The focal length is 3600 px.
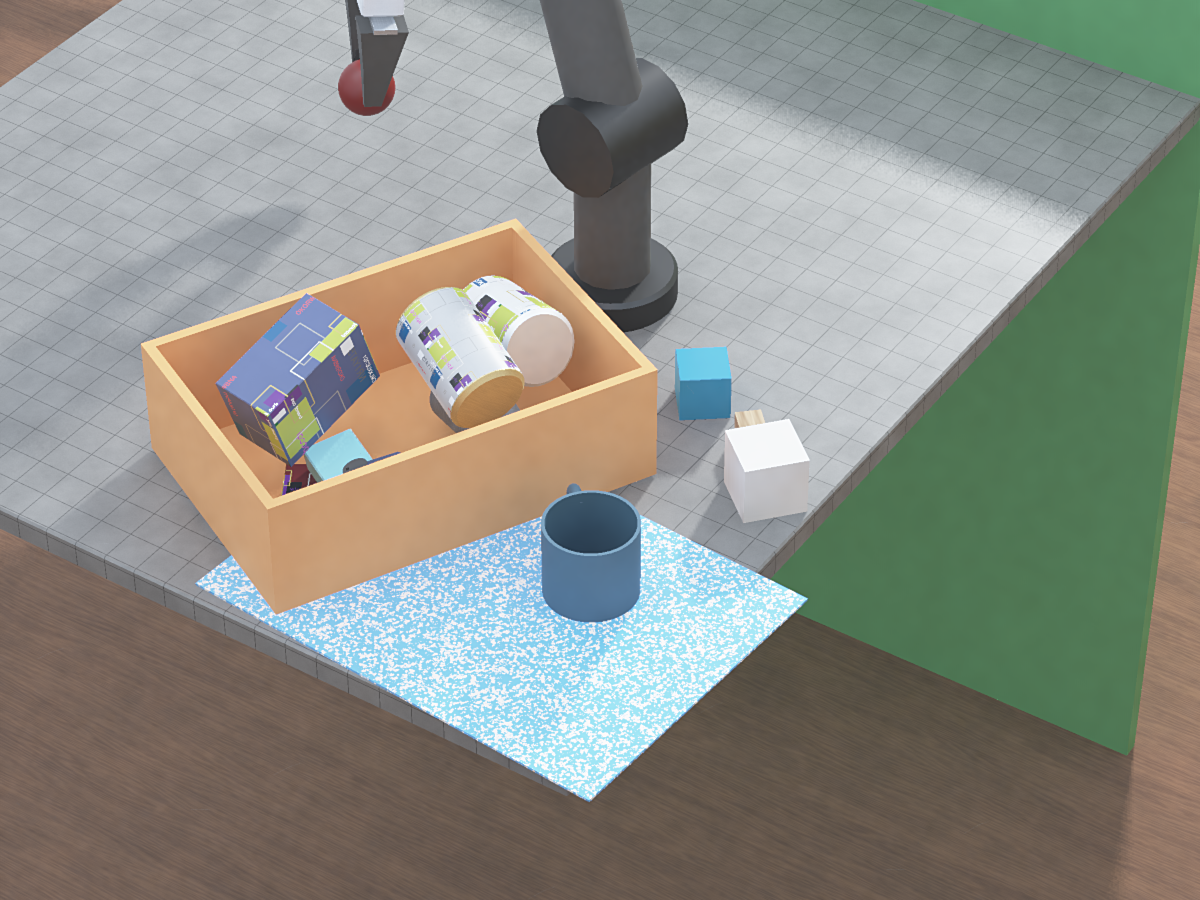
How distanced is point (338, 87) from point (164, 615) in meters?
1.136

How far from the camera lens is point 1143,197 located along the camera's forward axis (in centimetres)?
382.5

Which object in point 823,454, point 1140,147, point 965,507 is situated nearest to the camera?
point 823,454

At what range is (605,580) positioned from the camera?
3065mm

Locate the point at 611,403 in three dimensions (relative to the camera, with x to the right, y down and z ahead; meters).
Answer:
(0.010, -0.041, 3.164)

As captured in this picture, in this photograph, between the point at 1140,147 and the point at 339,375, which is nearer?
the point at 339,375

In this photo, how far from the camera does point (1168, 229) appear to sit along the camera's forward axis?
12.563 feet

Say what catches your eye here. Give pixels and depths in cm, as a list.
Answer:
- box (298, 379): 313.3 cm
- mug (590, 555): 304.6 cm

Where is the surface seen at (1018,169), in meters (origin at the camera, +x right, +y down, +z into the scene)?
(0.420, -0.282, 3.614)

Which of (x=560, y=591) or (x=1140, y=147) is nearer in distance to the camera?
(x=560, y=591)

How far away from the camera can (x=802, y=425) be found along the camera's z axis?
3303mm

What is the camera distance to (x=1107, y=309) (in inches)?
155.08

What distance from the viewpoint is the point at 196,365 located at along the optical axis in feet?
10.609

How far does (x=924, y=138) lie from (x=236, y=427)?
33.42 inches

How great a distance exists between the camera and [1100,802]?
4.247m

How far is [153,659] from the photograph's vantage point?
443.9 centimetres

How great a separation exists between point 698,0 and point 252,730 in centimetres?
108.9

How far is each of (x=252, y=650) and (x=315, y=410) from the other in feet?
4.358
